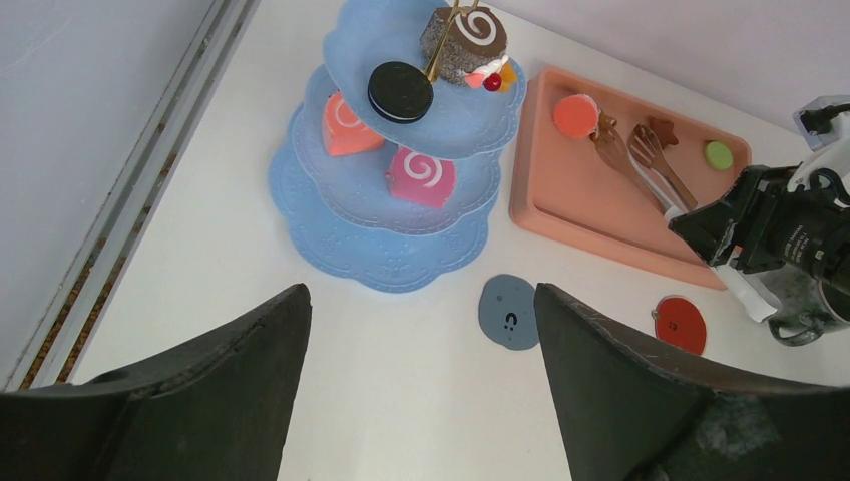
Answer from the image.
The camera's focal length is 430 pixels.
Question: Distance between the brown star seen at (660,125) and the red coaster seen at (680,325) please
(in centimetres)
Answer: 28.1 cm or so.

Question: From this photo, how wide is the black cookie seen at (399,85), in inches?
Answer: Roughly 1.8 in.

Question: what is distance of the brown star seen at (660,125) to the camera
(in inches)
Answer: Somewhere near 24.1 in.

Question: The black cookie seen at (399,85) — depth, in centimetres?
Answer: I'd say 29.9 cm.

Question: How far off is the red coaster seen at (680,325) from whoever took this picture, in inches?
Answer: About 22.0 in.

